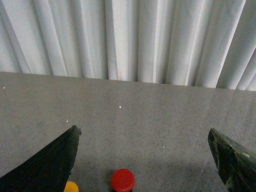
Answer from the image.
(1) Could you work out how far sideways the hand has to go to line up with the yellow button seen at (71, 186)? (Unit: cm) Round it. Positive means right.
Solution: -9
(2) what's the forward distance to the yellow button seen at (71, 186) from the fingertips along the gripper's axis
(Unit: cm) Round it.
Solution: 6
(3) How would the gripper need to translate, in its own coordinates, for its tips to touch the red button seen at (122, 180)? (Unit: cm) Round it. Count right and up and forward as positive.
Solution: (-2, -16, +7)
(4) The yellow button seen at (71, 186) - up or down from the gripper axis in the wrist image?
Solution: down
